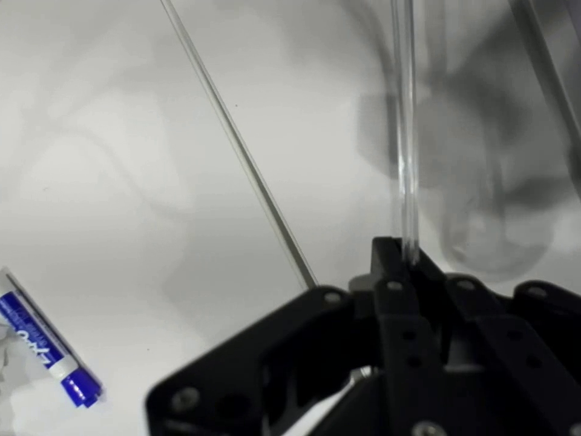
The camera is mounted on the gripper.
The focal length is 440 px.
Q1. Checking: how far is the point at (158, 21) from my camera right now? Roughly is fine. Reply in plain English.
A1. The distance between the camera and the point at (158, 21) comes out to 0.26 m.

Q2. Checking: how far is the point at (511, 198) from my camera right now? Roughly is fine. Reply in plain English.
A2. The distance between the camera and the point at (511, 198) comes out to 0.21 m.

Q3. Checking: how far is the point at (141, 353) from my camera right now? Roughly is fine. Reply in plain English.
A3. The distance between the camera and the point at (141, 353) comes out to 0.33 m.

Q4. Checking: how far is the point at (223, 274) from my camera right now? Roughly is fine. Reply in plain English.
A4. The distance between the camera and the point at (223, 274) comes out to 0.29 m.

